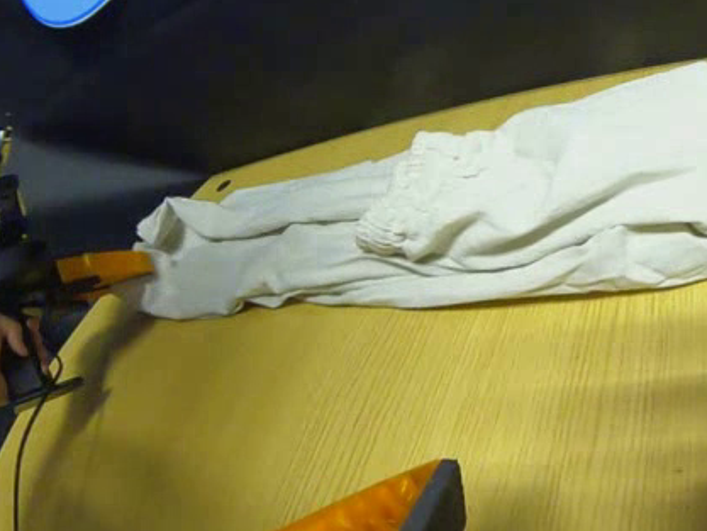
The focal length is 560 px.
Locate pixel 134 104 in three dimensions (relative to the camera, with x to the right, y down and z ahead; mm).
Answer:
(-342, -241, 722)

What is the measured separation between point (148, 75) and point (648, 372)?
2.288ft

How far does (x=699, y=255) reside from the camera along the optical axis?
0.231 m

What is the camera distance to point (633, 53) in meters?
0.422

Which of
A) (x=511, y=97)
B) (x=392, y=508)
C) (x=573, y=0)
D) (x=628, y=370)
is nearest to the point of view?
(x=392, y=508)

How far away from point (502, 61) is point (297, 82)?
23.8 cm

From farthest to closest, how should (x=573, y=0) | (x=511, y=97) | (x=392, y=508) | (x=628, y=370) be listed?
(x=511, y=97) > (x=573, y=0) > (x=628, y=370) > (x=392, y=508)

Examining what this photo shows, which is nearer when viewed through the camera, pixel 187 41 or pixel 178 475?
pixel 178 475

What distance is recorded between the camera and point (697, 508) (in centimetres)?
15.6

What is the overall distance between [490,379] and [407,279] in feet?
0.363

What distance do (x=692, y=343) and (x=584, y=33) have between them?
36.3 cm

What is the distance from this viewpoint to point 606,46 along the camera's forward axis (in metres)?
0.427

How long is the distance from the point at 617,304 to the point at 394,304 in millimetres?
149

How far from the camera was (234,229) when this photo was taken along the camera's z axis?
1.909 ft

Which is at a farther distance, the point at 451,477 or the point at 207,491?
the point at 207,491

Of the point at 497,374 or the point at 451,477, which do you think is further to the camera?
the point at 497,374

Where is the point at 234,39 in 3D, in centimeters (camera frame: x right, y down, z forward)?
(-15.8, -27.4, 56.7)

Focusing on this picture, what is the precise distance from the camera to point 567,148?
12.27 inches

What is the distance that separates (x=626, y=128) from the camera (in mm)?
301

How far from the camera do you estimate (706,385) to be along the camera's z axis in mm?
192

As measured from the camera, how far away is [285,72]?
58.8 cm

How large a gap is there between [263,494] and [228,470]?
0.043m

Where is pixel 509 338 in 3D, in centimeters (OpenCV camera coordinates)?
(8.3, 4.6, 28.5)
